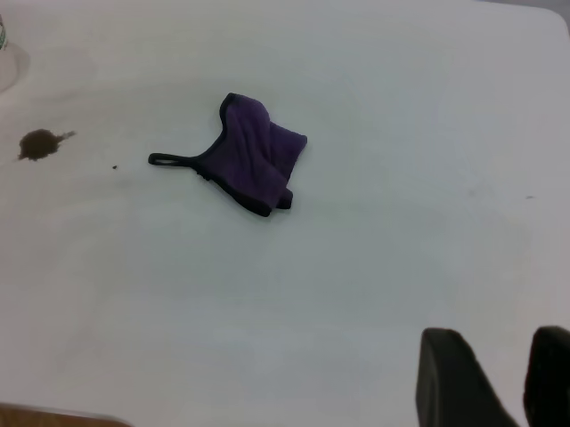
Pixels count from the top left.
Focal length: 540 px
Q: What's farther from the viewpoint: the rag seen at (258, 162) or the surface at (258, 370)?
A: Looking at the rag seen at (258, 162) and the surface at (258, 370), the one further back is the rag seen at (258, 162).
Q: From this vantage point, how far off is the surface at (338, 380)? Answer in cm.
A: From the lens, the surface at (338, 380) is about 46.2 cm away.
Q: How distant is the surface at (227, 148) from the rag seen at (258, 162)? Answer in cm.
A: Straight-line distance, the rag seen at (258, 162) to the surface at (227, 148): 3.9 cm.
